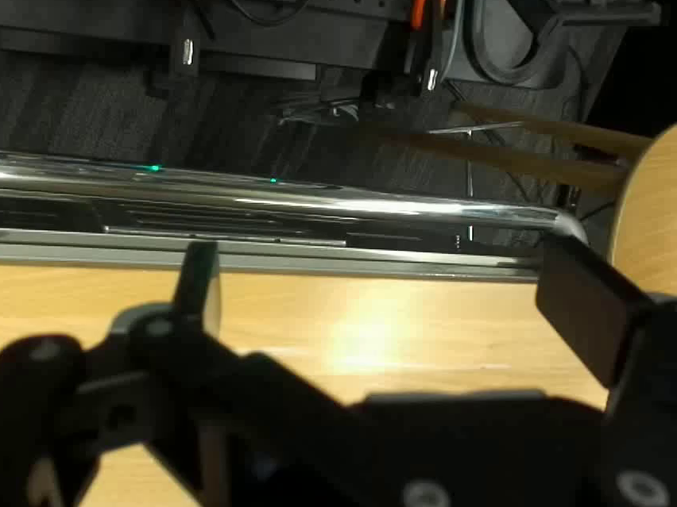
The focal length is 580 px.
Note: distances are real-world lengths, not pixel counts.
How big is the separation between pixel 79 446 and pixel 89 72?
43.81 inches

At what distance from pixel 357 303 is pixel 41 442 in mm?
356

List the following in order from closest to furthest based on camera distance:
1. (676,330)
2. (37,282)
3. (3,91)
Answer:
(676,330)
(37,282)
(3,91)

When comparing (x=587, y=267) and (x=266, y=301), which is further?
(x=266, y=301)

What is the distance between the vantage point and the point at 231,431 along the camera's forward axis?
0.08m

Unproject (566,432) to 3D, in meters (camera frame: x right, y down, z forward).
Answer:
(0.033, 0.026, 0.087)

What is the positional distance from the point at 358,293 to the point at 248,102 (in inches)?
33.53

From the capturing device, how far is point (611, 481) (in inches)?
2.86

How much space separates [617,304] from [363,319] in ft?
1.03

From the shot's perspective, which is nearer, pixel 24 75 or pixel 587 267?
pixel 587 267

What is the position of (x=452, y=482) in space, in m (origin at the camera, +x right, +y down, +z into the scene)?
(0.013, 0.027, 0.071)

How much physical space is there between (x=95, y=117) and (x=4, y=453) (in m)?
1.12

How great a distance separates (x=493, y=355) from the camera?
47.9 cm

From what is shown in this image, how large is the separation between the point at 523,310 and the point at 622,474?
431mm

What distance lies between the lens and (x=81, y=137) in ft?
3.51

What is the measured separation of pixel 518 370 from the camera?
1.605 ft

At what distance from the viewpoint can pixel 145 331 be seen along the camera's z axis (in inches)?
4.12

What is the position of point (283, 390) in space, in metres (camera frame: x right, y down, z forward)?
(-0.008, 0.020, 0.086)

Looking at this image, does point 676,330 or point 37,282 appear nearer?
point 676,330

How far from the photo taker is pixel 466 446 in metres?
0.08

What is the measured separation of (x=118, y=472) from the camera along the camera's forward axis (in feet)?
1.23

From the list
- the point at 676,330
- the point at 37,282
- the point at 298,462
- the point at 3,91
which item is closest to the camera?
the point at 298,462

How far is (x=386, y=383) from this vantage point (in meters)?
0.44
